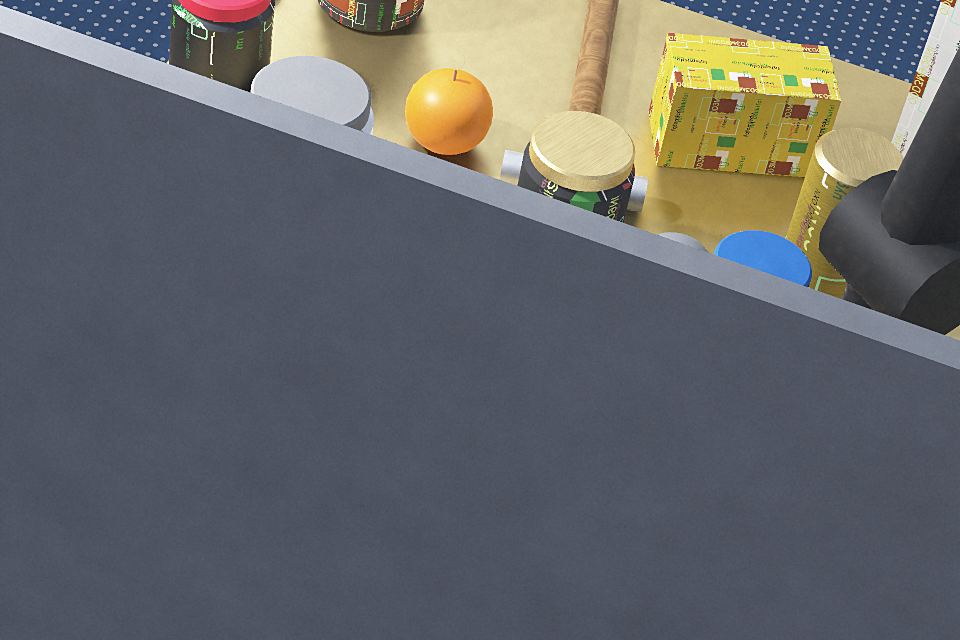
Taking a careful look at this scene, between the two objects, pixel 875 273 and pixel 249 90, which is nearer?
pixel 875 273

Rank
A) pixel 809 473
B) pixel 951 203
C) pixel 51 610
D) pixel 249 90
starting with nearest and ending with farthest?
1. pixel 809 473
2. pixel 951 203
3. pixel 51 610
4. pixel 249 90

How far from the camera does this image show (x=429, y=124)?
5.212 ft

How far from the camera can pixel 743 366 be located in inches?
41.63

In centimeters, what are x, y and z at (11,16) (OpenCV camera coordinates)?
(-24.4, -15.8, 110.3)

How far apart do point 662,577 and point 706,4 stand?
7.399ft

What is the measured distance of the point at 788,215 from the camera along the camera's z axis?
64.21 inches

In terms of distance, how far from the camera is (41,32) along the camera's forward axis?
1.097m

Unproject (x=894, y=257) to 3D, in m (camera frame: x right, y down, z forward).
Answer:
(0.253, -0.038, 1.294)

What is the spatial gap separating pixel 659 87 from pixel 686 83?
6.3 cm

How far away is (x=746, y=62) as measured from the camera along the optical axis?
162.8cm

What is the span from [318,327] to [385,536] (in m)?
0.159

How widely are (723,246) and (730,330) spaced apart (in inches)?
14.92

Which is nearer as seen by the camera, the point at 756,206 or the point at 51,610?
the point at 51,610

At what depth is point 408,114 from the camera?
1602 millimetres

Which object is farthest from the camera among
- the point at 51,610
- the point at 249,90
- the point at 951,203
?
the point at 249,90

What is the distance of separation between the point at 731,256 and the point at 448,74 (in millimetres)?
304

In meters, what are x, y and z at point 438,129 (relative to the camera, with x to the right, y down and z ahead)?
(-0.031, -0.143, 1.588)

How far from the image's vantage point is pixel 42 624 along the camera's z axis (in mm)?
1436

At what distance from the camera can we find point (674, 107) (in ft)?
5.281

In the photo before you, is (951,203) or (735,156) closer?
(951,203)

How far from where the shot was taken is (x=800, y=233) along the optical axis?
5.031ft

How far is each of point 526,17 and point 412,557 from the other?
0.655 m
